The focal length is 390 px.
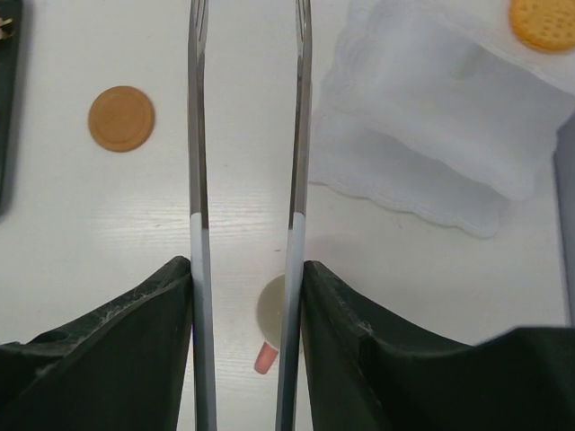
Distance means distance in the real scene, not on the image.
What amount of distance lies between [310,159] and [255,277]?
0.161m

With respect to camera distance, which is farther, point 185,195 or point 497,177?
point 185,195

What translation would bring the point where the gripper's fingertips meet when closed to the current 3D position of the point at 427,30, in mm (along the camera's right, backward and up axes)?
(142, -213, 186)

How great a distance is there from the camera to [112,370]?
6.0cm

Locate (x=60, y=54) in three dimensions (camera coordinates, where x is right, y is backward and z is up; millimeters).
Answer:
(-314, -506, 224)

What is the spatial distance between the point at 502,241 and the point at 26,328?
610mm

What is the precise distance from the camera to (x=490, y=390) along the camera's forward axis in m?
0.039

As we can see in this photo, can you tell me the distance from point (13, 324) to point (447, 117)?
1.859 feet

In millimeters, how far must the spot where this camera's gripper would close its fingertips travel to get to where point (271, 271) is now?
339

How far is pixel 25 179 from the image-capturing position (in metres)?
0.492

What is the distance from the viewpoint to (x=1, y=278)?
0.481 meters

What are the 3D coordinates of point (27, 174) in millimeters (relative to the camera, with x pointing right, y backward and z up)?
(-352, -493, 56)

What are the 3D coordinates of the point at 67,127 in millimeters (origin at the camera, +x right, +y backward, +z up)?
(-298, -498, 119)

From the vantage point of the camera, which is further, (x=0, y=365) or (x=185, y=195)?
(x=185, y=195)

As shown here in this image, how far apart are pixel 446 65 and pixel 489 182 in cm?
11.6

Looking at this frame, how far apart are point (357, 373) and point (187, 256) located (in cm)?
43.5

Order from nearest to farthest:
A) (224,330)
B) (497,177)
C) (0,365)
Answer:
1. (0,365)
2. (497,177)
3. (224,330)

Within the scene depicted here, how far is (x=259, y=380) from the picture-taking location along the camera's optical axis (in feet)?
1.552

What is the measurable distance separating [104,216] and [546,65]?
472 mm

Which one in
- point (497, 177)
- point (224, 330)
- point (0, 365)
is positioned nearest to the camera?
point (0, 365)

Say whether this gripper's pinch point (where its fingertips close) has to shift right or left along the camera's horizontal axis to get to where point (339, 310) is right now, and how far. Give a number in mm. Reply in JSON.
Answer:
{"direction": "right", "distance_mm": 28}

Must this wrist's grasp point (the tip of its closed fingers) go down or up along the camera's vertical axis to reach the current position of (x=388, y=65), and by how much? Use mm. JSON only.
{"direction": "up", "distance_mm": 156}

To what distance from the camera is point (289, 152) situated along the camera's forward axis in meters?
0.496

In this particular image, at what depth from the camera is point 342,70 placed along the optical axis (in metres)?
0.355

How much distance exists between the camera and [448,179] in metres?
0.486

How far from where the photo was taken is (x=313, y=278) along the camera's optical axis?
0.121 m

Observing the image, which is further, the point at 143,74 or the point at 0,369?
the point at 143,74
